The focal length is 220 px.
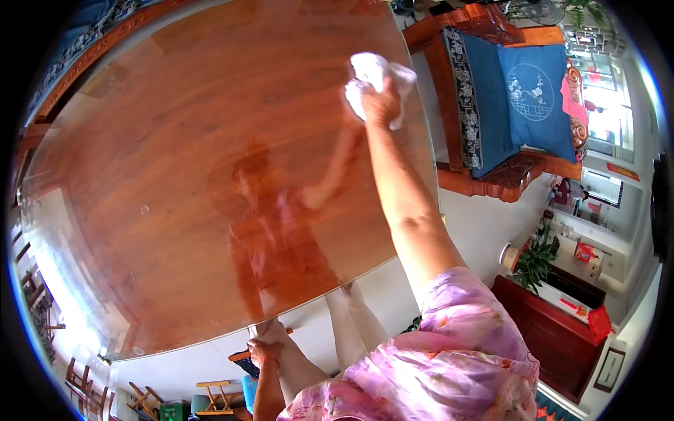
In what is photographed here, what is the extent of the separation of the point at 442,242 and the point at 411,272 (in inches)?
2.40

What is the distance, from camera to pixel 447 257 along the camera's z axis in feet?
0.818

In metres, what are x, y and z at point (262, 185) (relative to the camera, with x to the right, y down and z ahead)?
(-0.164, -0.049, 0.429)

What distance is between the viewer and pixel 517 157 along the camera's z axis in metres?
1.003

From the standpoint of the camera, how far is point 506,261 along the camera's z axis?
220.5cm

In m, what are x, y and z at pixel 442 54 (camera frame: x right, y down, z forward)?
(0.449, -0.679, 0.694)

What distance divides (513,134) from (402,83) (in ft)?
3.348

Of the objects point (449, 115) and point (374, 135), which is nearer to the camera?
point (374, 135)

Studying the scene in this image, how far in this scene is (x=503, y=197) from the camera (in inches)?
30.06

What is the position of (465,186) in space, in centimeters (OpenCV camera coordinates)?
(64.0, -11.5, 97.0)

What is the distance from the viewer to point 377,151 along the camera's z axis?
38.4cm

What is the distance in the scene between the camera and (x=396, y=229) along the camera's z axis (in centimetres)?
33.0

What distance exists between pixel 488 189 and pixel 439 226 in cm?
81.3

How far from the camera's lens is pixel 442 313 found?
195 mm

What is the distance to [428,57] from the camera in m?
0.779

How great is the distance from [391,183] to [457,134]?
2.482 ft

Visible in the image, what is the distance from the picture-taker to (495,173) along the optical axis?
911mm

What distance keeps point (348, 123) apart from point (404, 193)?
25.9 cm

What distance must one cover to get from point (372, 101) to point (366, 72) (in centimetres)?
8.4
